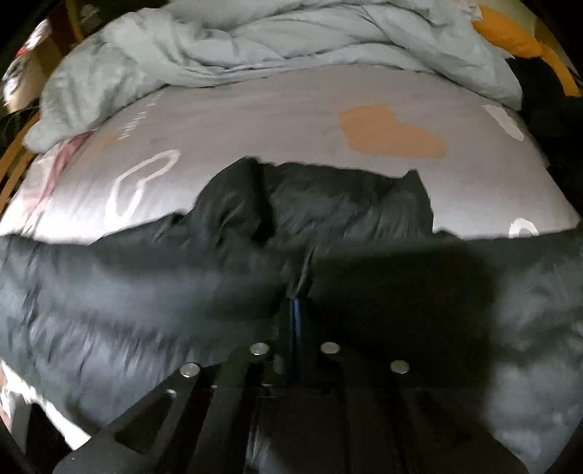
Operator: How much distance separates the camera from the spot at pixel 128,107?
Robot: around 0.427 m
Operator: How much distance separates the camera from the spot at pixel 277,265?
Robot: around 0.138 m
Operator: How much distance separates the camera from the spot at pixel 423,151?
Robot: around 0.199 m
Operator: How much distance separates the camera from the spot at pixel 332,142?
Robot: around 0.221 m
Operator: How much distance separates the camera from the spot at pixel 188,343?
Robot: around 0.129 m
